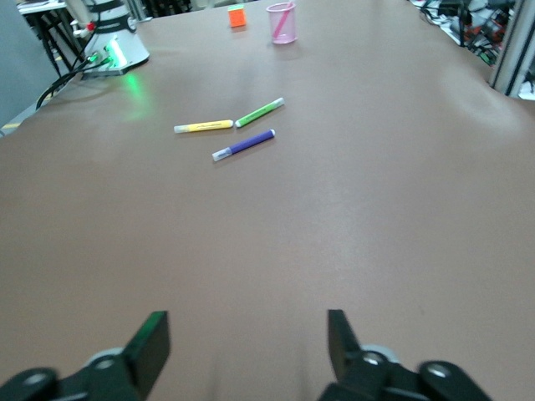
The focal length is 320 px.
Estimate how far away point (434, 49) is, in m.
0.870
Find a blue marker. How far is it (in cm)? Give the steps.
Pixel: (246, 144)
Endpoints: (213, 157), (274, 132)
Span in pixels = √((274 − 213)² + (157 − 132)²) = 66 px
True span ≈ 13.1 cm
Depth = focal length × true span ÷ span in pixels = 320 × 13.1 ÷ 66 = 63.5 cm
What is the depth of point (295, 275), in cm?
40.8
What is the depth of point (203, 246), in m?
0.466
